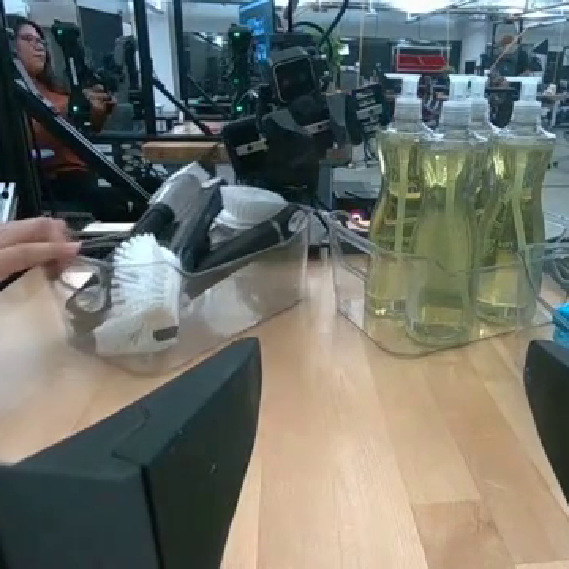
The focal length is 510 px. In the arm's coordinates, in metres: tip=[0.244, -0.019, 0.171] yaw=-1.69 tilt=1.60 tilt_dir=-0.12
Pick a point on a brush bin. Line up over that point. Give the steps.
Brush bin: pixel (180, 269)
Spot straight below the gripper: below the image
Offset right in the image ≈ -0.160 m
Offset up in the image ≈ 0.348 m
Image right, in the arm's axes = (cos(yaw), sin(yaw)) = (cos(-1.69), sin(-1.69)) = (-0.119, -0.993)
Image up, in the arm's axes = (-sin(yaw), cos(yaw)) = (0.993, -0.119)
Move = offset right × image right + offset up × image up = -0.160 × (-0.119, -0.993) + 0.348 × (0.993, -0.119) = (0.365, 0.117) m
Goal = tip + move = (0.244, -0.019) + (0.365, 0.117) = (0.609, 0.098) m
Distance to move = √(0.365² + 0.117²) = 0.383 m
Already lined up (within 0.02 m)? 0.383 ≥ 0.02, so no
